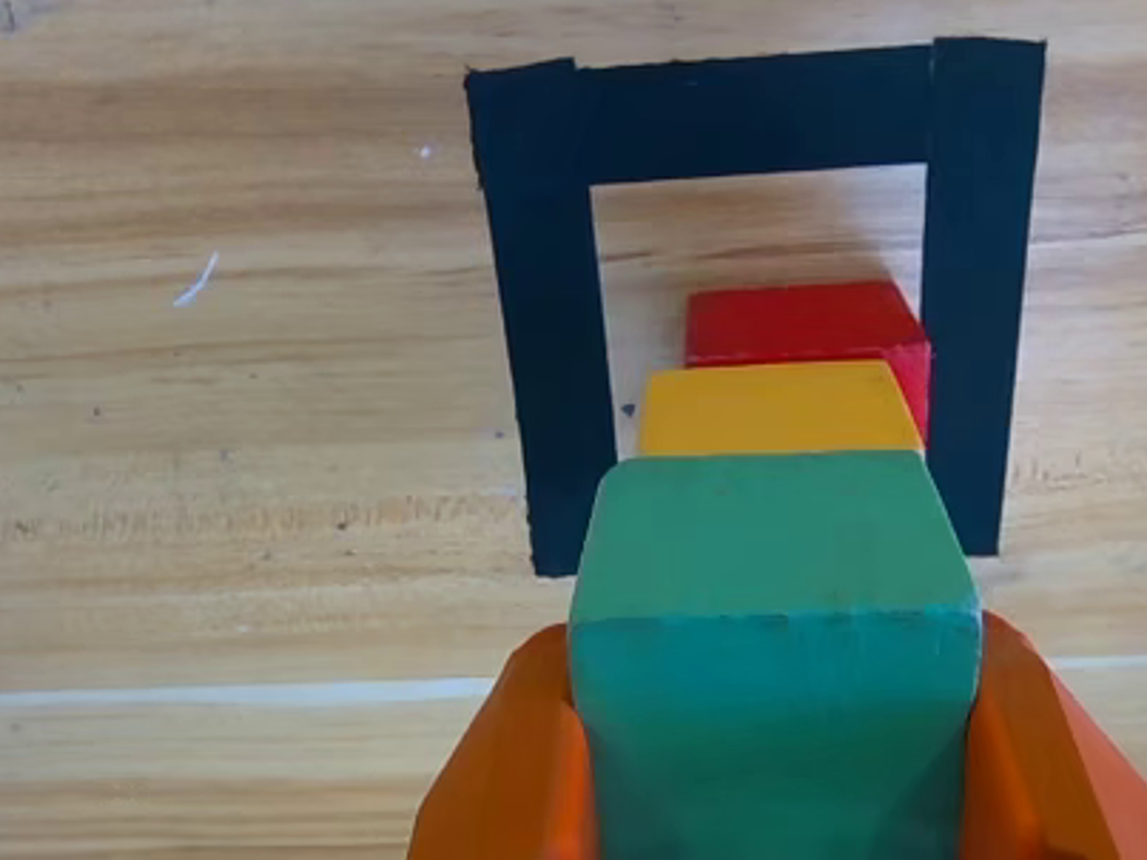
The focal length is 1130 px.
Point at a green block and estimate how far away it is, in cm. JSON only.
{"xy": [775, 613], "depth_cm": 11.0}
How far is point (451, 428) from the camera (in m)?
0.23
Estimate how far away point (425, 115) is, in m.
0.20
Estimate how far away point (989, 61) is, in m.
0.20
